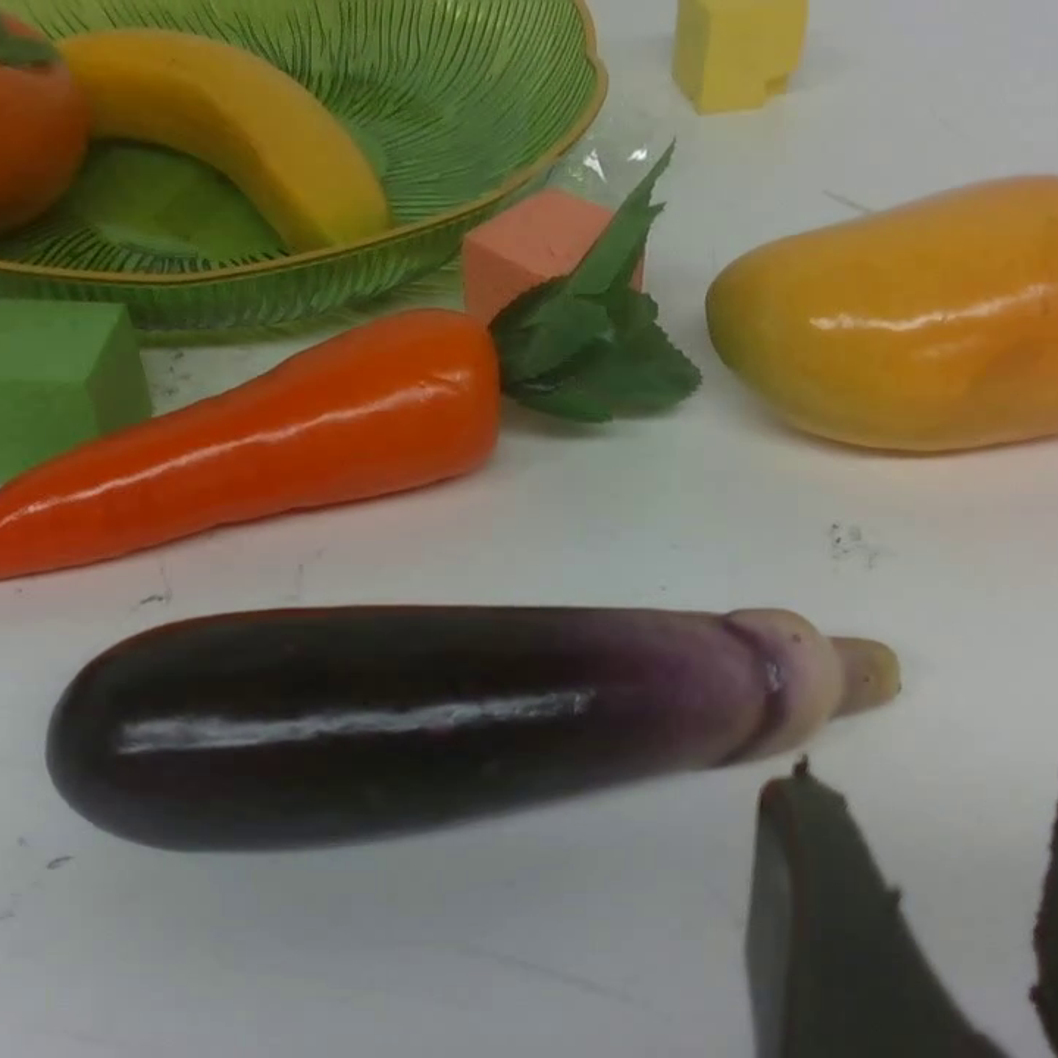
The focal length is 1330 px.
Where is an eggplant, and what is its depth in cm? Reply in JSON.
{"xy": [271, 729], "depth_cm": 23.5}
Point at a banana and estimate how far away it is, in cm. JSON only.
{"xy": [185, 93], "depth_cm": 41.8}
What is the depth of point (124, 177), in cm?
44.5
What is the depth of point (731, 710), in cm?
24.9
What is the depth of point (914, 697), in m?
0.279
